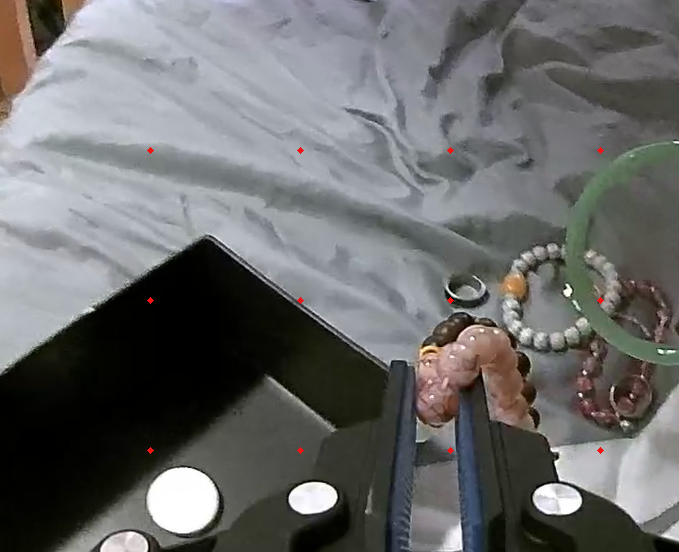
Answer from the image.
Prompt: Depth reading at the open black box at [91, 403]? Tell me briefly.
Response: About 22.9 centimeters.

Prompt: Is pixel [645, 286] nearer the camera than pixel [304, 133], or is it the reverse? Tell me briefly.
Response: Looks like pixel [645, 286].

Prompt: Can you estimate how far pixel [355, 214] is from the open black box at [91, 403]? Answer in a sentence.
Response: It's about 16.7 centimeters.

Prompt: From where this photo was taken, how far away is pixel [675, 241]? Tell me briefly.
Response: Approximately 28.3 centimeters.

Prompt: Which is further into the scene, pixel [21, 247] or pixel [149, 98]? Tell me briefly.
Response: Probably pixel [149, 98].

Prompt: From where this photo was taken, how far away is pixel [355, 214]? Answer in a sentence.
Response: I'd say 32.0 centimeters.

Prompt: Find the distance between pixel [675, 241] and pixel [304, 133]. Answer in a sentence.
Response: It comes to 23.7 centimeters.

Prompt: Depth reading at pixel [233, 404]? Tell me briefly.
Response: About 26.7 centimeters from the camera.

